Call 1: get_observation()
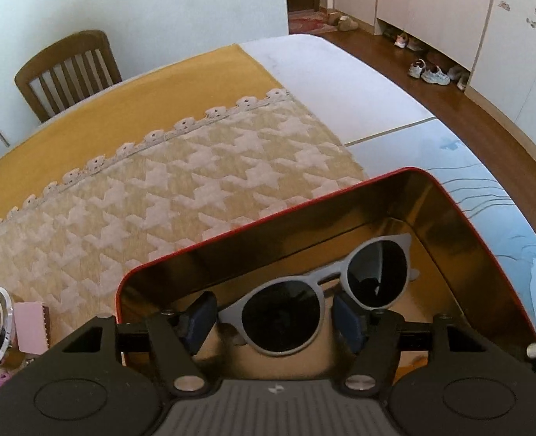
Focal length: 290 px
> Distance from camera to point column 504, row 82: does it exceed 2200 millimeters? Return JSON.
{"value": false}
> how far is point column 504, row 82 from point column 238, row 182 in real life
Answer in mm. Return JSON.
{"value_mm": 1819}
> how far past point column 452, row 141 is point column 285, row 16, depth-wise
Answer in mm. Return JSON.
{"value_mm": 743}
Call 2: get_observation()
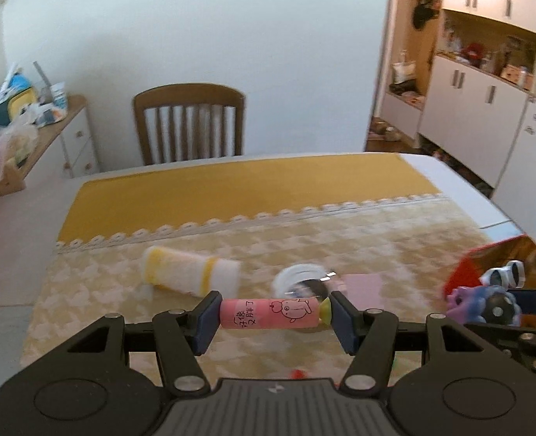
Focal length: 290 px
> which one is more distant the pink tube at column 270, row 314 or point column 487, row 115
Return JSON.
{"value": "point column 487, row 115"}
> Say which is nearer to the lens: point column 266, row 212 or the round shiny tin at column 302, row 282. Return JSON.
{"value": "round shiny tin at column 302, row 282"}
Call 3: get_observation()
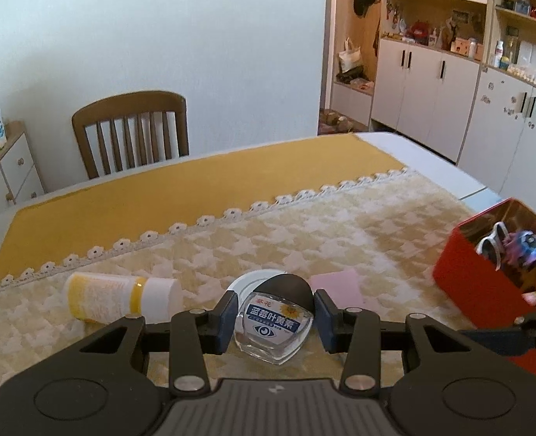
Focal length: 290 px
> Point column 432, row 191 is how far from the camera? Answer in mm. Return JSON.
{"value_mm": 410}
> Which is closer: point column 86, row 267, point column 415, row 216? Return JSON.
{"value": "point column 86, row 267"}
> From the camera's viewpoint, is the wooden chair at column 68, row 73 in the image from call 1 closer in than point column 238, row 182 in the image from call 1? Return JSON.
{"value": false}
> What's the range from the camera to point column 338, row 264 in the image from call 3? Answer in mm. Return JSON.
{"value_mm": 291}
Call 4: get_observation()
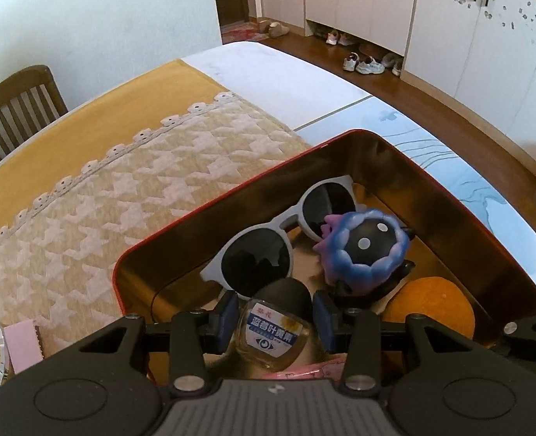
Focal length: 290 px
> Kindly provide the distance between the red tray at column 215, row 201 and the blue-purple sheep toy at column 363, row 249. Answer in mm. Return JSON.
{"value_mm": 80}
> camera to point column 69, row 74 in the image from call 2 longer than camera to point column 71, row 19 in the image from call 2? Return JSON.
{"value": true}
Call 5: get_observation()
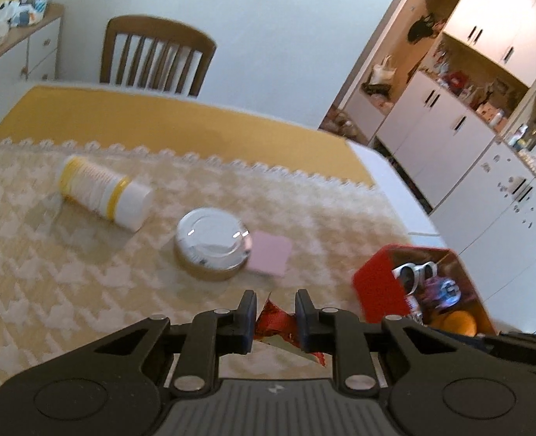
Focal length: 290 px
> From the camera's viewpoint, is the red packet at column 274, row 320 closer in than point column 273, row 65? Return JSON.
{"value": true}
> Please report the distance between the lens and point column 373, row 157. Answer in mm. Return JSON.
{"value_mm": 659}
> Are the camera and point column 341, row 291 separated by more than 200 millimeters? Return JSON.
{"value": true}
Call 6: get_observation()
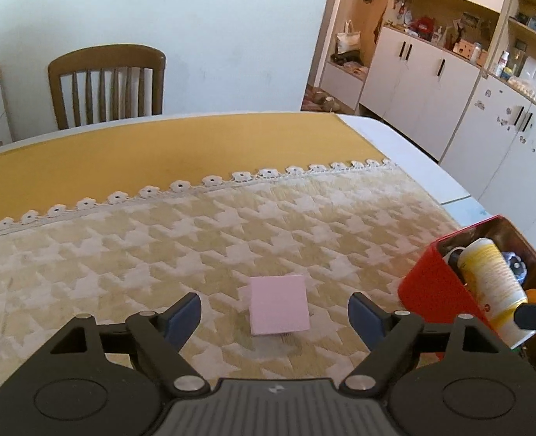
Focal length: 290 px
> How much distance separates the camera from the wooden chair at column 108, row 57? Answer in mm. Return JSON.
{"value_mm": 731}
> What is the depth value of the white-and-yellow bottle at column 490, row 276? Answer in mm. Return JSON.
{"value_mm": 196}
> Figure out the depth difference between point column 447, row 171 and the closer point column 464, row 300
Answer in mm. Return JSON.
{"value_mm": 1637}
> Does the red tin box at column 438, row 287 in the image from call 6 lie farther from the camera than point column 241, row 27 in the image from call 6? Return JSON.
{"value": false}
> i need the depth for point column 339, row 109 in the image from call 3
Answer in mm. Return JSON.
{"value_mm": 2878}
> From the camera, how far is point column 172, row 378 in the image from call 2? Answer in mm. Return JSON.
{"value_mm": 60}
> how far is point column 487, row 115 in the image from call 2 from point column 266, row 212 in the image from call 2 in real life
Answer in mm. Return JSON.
{"value_mm": 2157}
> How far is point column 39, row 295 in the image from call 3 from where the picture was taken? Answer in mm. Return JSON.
{"value_mm": 239}
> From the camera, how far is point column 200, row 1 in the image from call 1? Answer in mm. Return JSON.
{"value_mm": 821}
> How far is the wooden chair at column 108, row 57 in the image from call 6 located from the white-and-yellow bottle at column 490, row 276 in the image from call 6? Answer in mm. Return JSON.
{"value_mm": 1054}
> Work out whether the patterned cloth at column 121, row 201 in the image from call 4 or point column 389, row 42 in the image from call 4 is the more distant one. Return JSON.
{"value": "point column 389, row 42 in the image from call 4"}
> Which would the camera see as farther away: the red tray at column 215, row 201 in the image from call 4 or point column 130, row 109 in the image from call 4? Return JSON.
{"value": "point column 130, row 109 in the image from call 4"}
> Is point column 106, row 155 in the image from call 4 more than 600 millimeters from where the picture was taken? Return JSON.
{"value": false}
